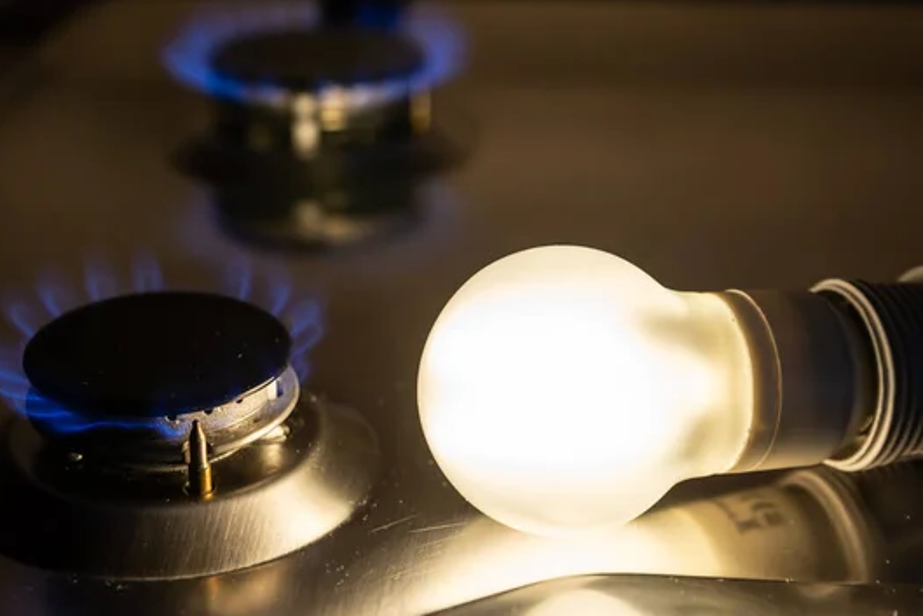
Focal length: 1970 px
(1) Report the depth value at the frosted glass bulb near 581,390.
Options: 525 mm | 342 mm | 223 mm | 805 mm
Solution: 342 mm
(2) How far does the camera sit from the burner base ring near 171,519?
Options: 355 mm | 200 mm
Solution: 355 mm
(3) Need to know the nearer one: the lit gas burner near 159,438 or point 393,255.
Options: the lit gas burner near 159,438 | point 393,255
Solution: the lit gas burner near 159,438
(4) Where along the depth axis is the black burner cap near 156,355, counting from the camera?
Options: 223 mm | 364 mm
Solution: 364 mm
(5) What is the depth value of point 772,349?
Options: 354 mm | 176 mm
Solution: 354 mm
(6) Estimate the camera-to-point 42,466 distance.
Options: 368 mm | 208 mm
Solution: 368 mm
